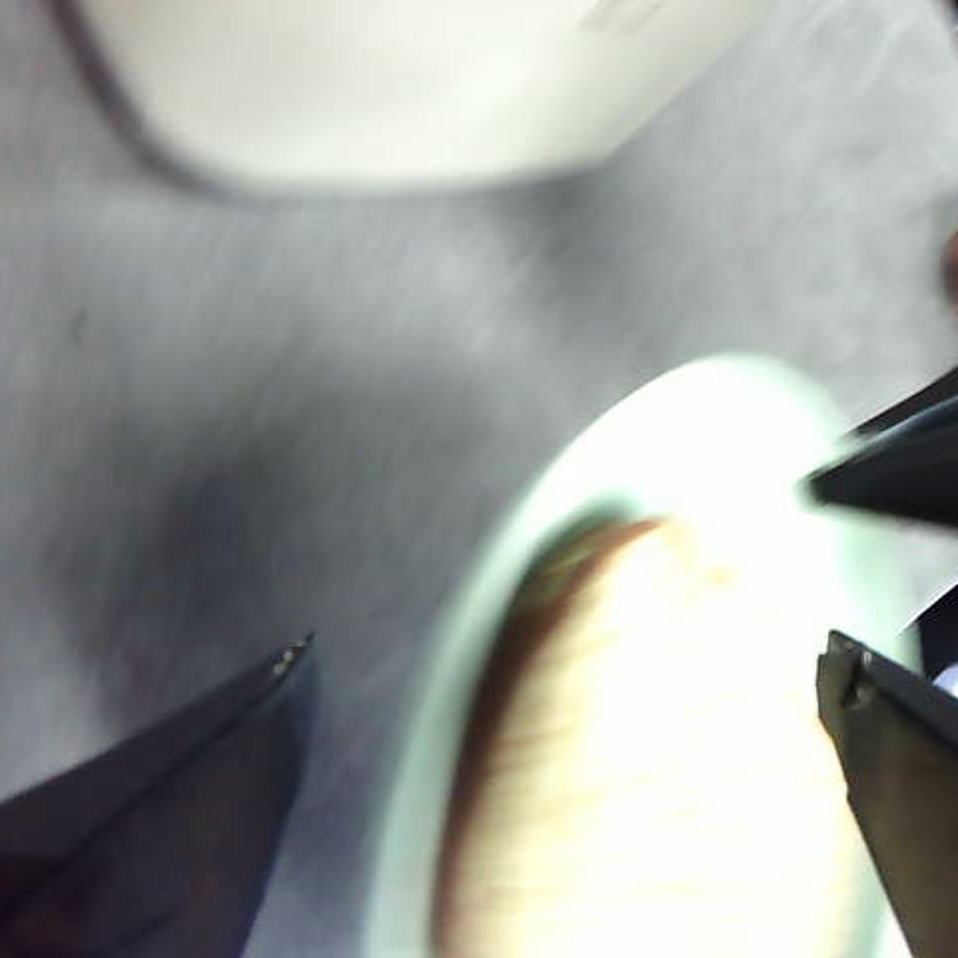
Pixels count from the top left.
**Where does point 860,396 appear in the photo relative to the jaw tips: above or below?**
above

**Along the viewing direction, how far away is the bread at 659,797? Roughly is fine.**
0.16m

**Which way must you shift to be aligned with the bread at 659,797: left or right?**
right

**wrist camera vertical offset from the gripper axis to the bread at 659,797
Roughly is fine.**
down 0.04m

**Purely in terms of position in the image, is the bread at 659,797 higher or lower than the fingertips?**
lower

